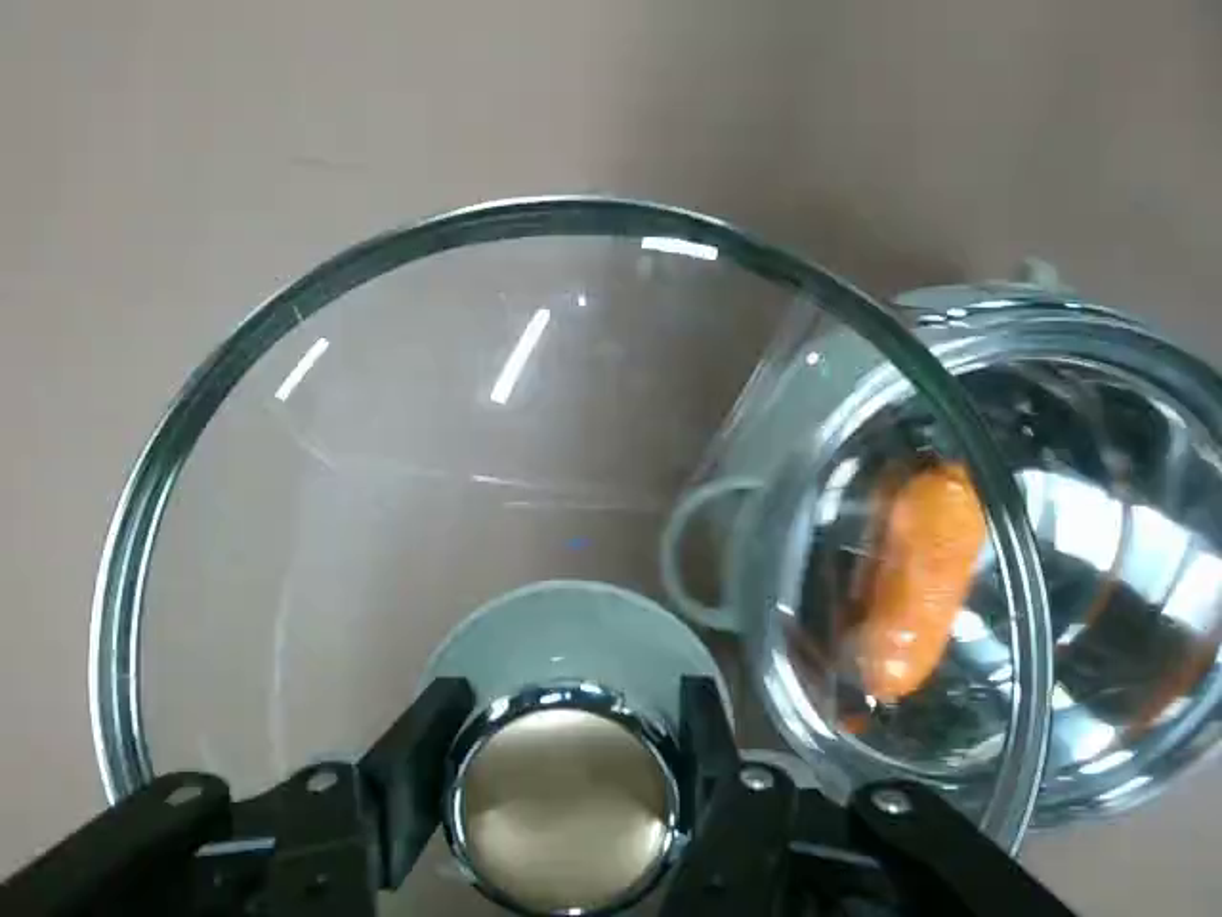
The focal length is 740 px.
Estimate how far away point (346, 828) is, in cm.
9.1
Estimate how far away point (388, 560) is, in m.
0.427
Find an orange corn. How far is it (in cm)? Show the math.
Position in the image: (930, 535)
Endpoints: (873, 572), (966, 593)
Span in pixels = √((966 − 873)² + (593 − 572)²) = 95 px
Physical span ≈ 4.5 cm
Distance = focal length × physical span / span in pixels = 740 × 4.5 / 95 = 35.1 cm
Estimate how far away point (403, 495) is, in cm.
40.9
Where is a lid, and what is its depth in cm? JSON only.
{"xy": [472, 411], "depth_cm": 38.3}
